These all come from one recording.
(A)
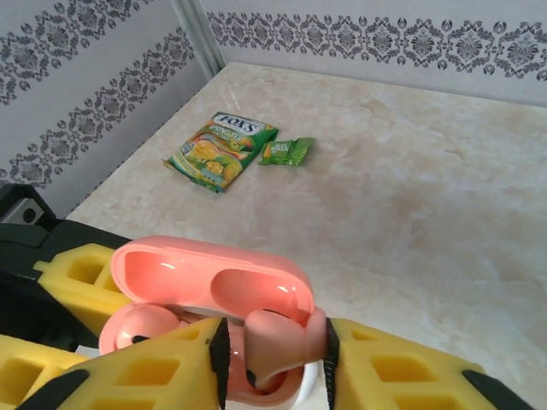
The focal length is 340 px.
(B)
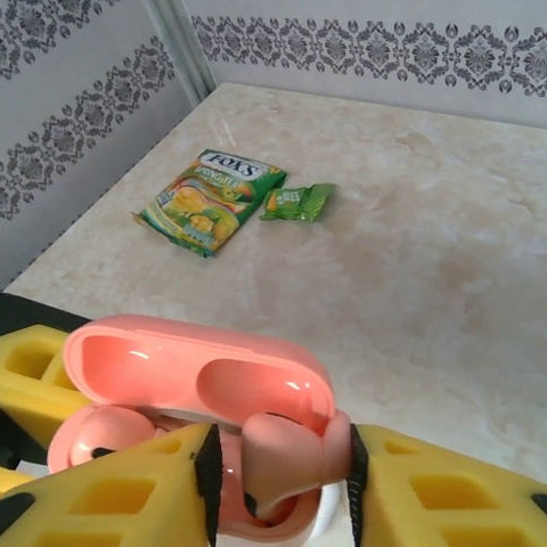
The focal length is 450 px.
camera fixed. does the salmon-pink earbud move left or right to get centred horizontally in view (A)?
Right

